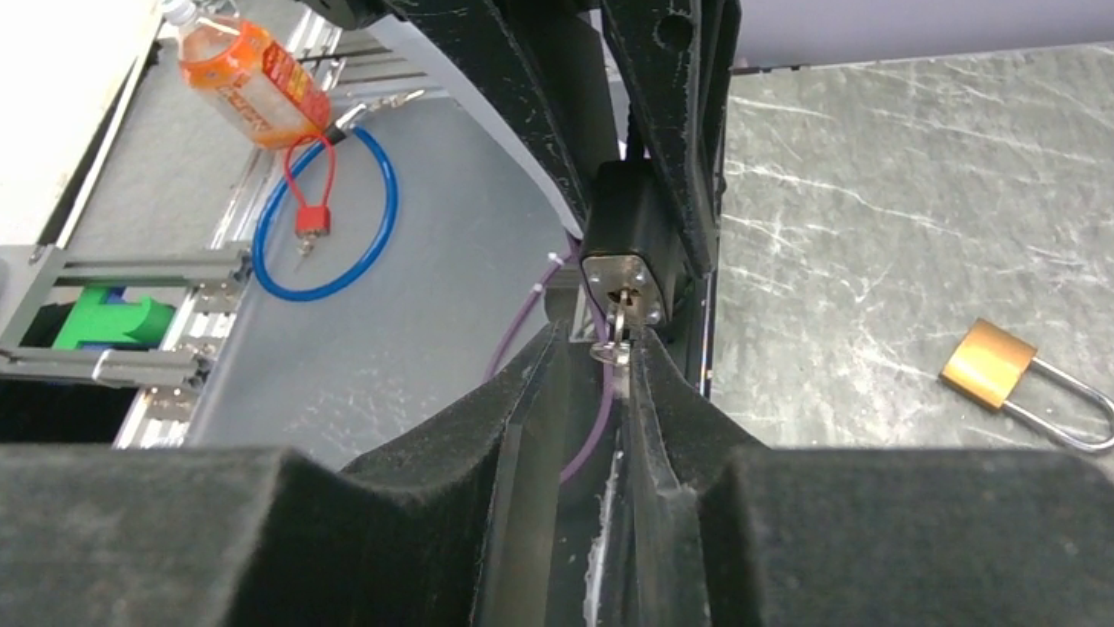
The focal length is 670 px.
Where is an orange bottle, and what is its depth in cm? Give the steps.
Pixel: (243, 72)
Edges: (208, 100), (271, 36)
Span in pixels = sqrt((271 - 208)^2 + (100 - 36)^2) = 90 px
Real span: about 9.7 cm
Depth = focal length * real span / span in pixels = 670 * 9.7 / 90 = 72.2 cm
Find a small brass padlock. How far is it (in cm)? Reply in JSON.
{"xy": [989, 363], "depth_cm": 47.9}
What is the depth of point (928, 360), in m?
0.509
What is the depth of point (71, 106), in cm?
227.1
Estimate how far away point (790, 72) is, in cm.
68.3
